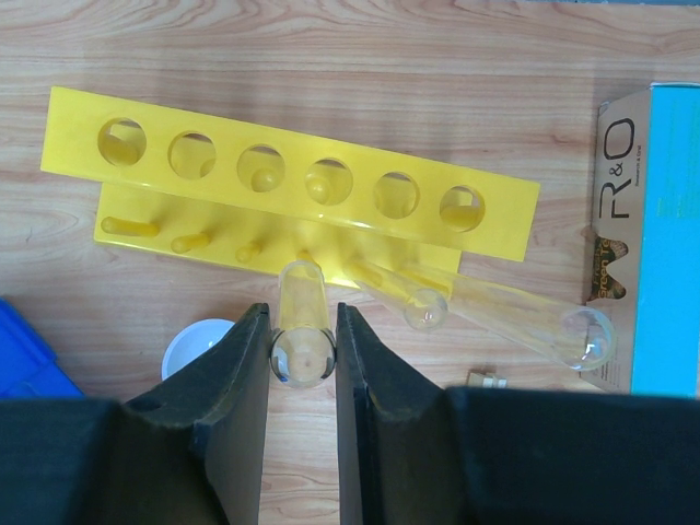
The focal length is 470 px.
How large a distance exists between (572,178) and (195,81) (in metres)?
0.257

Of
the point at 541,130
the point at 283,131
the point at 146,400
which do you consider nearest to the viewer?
the point at 146,400

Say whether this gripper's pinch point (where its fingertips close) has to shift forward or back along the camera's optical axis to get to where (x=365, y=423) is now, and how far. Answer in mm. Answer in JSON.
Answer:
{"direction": "back", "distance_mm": 82}

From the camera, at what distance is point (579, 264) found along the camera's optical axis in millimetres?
337

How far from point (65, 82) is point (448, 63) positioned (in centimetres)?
24.6

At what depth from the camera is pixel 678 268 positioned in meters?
0.292

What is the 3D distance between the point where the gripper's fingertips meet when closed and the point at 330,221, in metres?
0.080

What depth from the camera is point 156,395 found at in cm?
7.5

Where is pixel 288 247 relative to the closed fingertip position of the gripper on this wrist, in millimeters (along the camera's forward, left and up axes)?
(145, 17, 26)

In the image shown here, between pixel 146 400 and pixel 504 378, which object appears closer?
pixel 146 400

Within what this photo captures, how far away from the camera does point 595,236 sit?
330 mm

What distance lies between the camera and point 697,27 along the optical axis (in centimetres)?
33.5

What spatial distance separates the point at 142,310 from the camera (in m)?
0.293

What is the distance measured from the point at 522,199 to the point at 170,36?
0.230 meters

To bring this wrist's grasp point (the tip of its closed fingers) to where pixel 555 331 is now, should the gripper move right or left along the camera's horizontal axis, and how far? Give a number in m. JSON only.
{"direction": "right", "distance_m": 0.078}

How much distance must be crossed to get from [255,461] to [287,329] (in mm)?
34

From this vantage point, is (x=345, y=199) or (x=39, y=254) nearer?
(x=345, y=199)

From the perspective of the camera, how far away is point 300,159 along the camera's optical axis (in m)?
0.213

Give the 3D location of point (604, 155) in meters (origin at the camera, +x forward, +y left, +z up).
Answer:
(0.321, -0.163, 0.069)

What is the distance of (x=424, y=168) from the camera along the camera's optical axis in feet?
0.727

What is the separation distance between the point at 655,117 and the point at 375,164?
0.179 m

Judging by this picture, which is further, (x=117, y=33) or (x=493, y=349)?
(x=493, y=349)

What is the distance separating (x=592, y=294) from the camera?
334 mm

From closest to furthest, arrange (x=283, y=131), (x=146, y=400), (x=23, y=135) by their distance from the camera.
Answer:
(x=146, y=400) < (x=283, y=131) < (x=23, y=135)

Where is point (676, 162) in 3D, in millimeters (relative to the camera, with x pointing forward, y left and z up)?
(288, -186, 57)

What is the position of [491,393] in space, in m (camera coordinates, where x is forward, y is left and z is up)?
(0.037, -0.011, -0.010)

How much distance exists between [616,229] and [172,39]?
303mm
